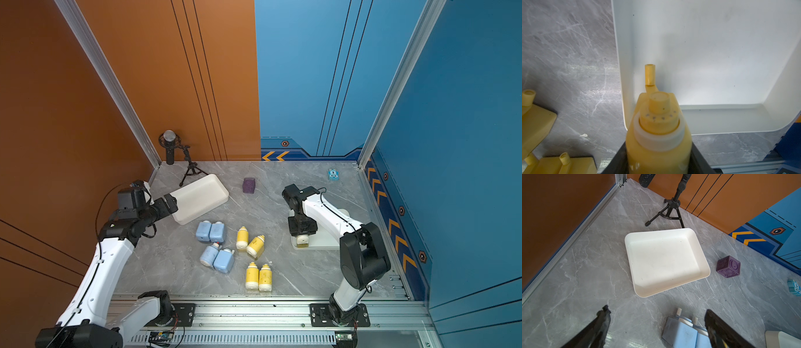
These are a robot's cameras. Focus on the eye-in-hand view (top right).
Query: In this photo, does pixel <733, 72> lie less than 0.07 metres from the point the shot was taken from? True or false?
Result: false
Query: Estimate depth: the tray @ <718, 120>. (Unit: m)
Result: 0.175 metres
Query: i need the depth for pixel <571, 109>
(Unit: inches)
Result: 6.3 inches
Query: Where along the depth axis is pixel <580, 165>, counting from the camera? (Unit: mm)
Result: 193 millimetres
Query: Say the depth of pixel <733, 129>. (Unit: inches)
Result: 6.4 inches
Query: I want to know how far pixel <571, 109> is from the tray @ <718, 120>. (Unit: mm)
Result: 252 millimetres
